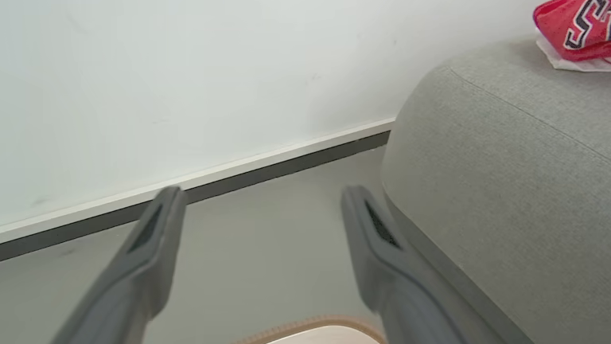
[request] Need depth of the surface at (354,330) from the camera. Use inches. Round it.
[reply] 17 in
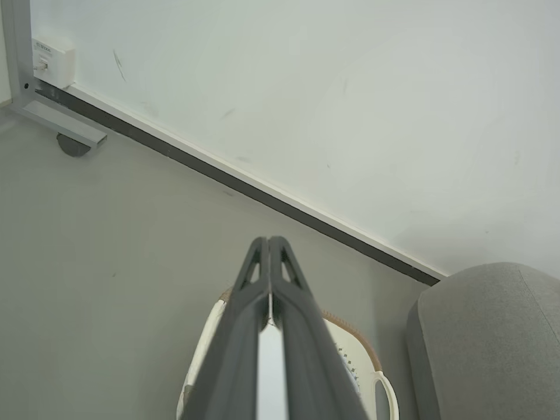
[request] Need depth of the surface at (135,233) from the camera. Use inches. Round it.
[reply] 23 in
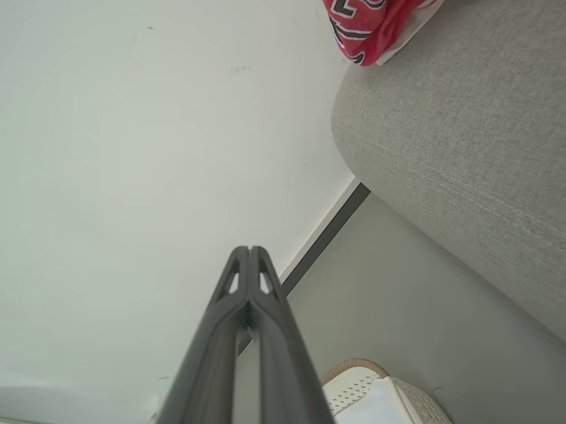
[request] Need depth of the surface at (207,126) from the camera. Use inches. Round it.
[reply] 24 in
